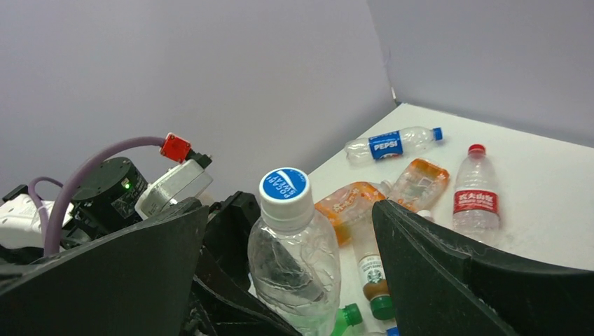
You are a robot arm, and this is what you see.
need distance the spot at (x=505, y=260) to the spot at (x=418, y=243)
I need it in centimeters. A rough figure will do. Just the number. 3
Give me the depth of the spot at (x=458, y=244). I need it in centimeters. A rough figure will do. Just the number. 9
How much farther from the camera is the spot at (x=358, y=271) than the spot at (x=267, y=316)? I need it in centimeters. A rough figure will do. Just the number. 28
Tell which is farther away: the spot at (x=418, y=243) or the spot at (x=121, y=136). spot at (x=121, y=136)
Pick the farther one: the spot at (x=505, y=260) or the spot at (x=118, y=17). spot at (x=118, y=17)
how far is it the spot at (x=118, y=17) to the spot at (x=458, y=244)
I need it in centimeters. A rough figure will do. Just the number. 69
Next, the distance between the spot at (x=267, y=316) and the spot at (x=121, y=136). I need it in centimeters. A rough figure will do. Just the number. 56
